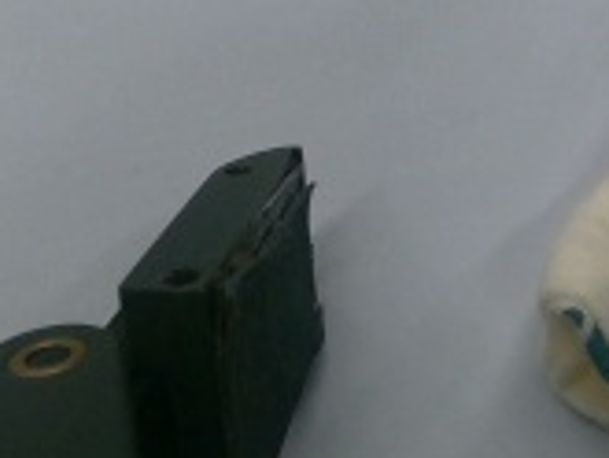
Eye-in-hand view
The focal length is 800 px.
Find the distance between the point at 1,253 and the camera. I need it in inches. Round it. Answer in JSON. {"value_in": 5}
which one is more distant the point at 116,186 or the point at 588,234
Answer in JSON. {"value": "point at 116,186"}
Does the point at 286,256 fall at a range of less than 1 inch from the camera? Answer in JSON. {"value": false}
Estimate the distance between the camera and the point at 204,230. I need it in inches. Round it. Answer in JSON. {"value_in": 3}
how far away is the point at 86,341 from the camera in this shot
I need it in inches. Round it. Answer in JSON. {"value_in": 3}
